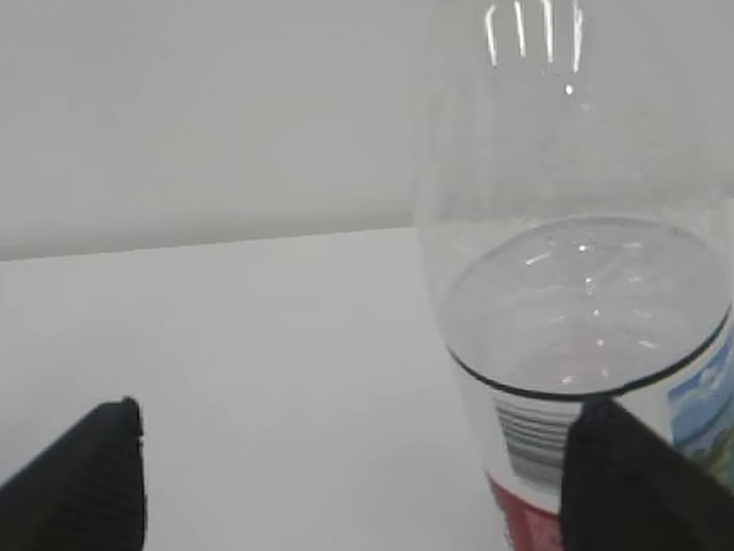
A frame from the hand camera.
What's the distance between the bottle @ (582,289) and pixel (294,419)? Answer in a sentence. My estimate is 22.3 cm.
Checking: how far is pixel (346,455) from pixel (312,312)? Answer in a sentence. It's about 10.8 cm.
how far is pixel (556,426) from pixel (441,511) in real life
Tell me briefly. Roughly 14.3 cm in a straight line.
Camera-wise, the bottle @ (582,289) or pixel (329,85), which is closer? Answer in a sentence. The bottle @ (582,289) is nearer.
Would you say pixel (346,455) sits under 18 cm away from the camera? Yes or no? No
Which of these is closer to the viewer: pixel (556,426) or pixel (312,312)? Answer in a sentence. That's pixel (556,426).
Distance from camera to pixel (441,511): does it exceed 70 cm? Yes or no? No
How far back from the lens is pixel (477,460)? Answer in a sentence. That's 31.2 cm.
